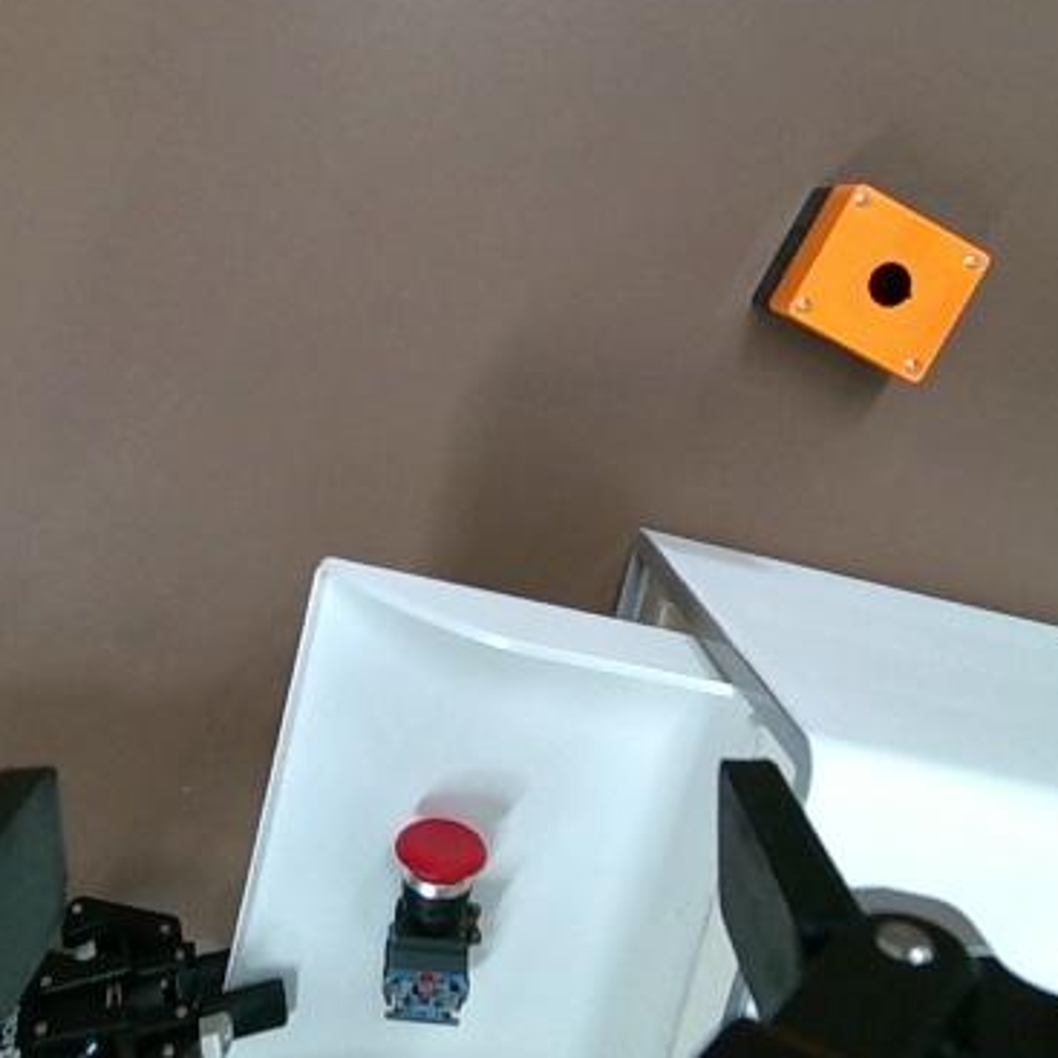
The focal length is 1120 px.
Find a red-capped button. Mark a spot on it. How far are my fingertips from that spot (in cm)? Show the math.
Where the fingertips would meet: pixel (388, 782), depth ≈ 16.4 cm
Red-capped button: pixel (439, 848), depth ≈ 46.0 cm
Forward = object depth − fingertip depth = 46.0 − 16.4 = 29.6 cm
Right of the fingertips ≈ 0.2 cm
Down from the fingertips ≈ 13.6 cm
Distance = √(forward² + right² + down²) = √(29.6² + 0.2² + 13.6²) = 32.6 cm
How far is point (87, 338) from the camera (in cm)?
59.6
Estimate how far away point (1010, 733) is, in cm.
40.5
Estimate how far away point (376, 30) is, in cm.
57.6
